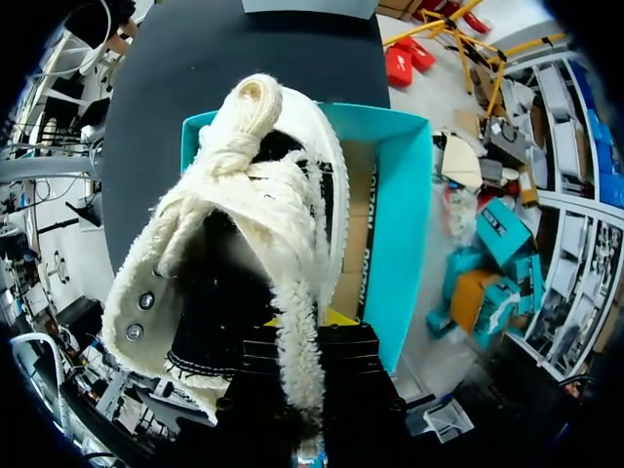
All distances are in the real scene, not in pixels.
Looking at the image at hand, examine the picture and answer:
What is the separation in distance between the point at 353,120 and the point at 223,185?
0.701ft

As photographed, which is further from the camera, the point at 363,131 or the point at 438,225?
the point at 438,225

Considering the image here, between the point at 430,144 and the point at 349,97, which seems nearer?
the point at 430,144

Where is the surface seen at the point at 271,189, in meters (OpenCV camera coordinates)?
(-0.016, -0.016, 0.077)

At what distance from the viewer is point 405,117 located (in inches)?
7.81

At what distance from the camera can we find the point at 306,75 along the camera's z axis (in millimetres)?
308

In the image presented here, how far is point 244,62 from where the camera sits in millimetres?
288

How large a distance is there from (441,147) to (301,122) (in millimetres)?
1312

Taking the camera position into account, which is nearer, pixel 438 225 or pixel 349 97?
pixel 349 97

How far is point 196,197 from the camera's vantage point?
0.074 metres

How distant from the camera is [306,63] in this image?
301mm

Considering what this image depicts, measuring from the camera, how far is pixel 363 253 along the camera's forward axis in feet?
1.257

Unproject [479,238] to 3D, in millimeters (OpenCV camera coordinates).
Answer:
(1126, 52, 1051)

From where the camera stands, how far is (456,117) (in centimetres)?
103.8

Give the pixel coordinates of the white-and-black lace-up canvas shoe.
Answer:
(244, 244)

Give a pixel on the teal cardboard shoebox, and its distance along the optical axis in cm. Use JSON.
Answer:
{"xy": [400, 223], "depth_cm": 27.4}

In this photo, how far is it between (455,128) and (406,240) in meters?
1.393

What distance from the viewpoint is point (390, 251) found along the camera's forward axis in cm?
29.8

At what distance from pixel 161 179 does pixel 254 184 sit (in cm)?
38.0
